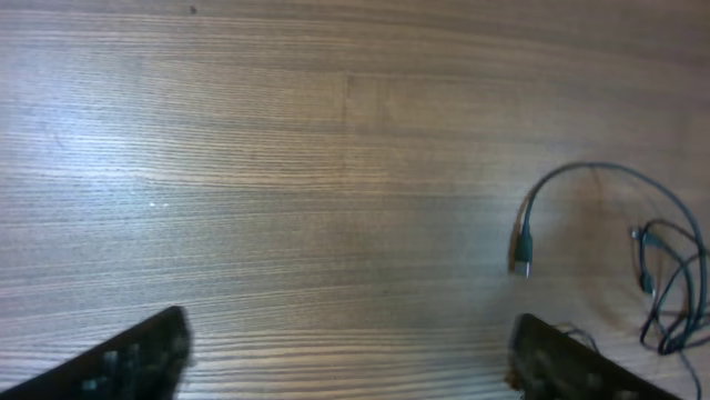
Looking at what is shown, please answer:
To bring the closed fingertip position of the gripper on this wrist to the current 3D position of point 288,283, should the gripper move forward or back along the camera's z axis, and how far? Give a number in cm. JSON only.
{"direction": "forward", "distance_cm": 20.9}

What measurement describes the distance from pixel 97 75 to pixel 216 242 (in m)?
0.156

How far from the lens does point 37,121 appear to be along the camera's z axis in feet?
0.863

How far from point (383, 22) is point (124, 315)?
0.323 m

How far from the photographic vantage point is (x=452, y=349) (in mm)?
338

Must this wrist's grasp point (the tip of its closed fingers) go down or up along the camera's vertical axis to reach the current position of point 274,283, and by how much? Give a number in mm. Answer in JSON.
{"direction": "down", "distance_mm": 36}

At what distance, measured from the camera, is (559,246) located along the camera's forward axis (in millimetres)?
362

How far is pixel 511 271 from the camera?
1.152ft

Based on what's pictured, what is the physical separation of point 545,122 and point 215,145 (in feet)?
1.019

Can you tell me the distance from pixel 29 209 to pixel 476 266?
1.211ft

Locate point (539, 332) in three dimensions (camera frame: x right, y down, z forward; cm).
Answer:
(4.3, 3.0, 8.3)

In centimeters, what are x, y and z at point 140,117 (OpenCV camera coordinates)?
(-16.8, -6.5, 27.8)

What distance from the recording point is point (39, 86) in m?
0.263

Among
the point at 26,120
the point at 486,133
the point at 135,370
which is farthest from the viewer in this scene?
the point at 486,133

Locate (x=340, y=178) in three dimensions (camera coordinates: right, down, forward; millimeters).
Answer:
(-14, -20, 312)

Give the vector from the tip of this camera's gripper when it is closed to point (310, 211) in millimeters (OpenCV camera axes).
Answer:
(-38, -25, 212)

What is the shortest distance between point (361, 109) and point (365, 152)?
38mm

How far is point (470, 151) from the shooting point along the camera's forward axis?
1.111 ft

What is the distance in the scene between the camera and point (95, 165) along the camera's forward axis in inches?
10.70

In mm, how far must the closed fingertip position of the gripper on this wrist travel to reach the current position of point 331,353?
241

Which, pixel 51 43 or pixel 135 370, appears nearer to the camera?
pixel 135 370

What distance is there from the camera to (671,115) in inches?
15.35

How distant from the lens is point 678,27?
15.33 inches

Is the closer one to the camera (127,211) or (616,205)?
(127,211)

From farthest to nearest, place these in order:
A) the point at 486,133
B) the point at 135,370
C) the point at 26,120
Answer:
the point at 486,133 > the point at 26,120 > the point at 135,370

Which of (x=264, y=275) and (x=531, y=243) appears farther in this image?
(x=531, y=243)
